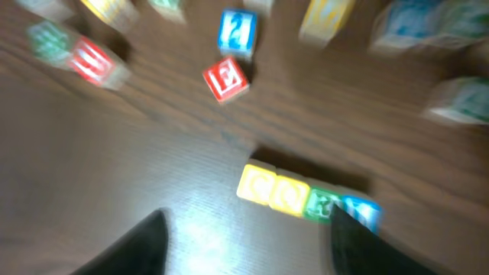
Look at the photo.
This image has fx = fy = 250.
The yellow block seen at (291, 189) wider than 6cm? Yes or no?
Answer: No.
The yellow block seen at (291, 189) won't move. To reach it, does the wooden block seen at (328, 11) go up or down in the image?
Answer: Down.
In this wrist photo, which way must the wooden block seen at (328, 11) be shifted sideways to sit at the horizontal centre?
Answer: Left.
